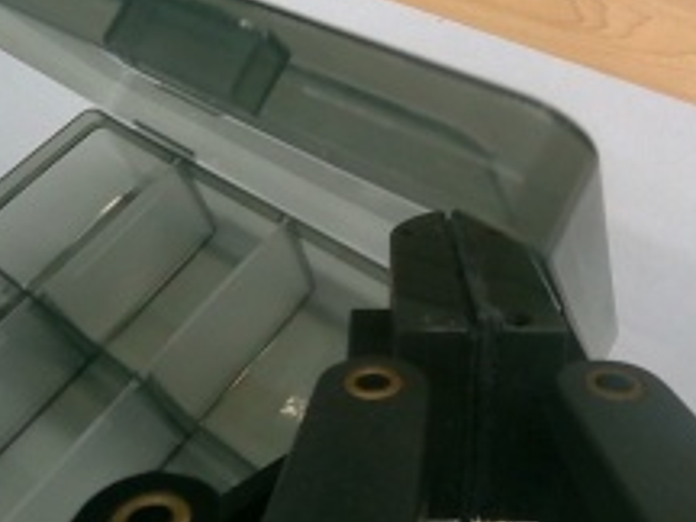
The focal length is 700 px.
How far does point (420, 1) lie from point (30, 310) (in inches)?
10.03

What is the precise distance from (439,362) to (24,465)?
0.195 meters

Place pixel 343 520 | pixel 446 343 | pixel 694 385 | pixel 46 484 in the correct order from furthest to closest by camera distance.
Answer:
pixel 694 385 → pixel 46 484 → pixel 446 343 → pixel 343 520

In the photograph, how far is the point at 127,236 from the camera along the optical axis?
0.759ft

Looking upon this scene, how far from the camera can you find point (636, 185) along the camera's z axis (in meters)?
0.254

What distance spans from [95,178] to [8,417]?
93 millimetres

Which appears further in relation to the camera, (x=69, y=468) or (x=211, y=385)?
(x=211, y=385)

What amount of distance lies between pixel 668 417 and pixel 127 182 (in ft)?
0.837

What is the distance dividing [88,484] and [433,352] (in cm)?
14.8

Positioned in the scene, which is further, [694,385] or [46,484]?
[694,385]

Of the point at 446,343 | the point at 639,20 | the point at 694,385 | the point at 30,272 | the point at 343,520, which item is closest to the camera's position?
the point at 343,520

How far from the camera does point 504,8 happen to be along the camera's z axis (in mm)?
354

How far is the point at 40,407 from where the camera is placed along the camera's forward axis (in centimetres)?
23.5

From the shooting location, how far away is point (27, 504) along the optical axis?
176mm

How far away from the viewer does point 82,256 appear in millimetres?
220

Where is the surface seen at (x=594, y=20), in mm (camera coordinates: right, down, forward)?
(123, -120, 338)

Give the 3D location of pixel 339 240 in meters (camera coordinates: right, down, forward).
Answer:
(-0.002, -0.007, 0.217)

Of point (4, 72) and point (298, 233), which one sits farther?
point (4, 72)

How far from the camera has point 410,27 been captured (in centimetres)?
32.3

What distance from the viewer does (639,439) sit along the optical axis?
0.062 meters

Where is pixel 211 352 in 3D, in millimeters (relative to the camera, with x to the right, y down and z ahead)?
(-40, 27, 212)

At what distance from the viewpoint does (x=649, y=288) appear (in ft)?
0.755

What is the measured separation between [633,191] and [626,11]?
13.6 centimetres
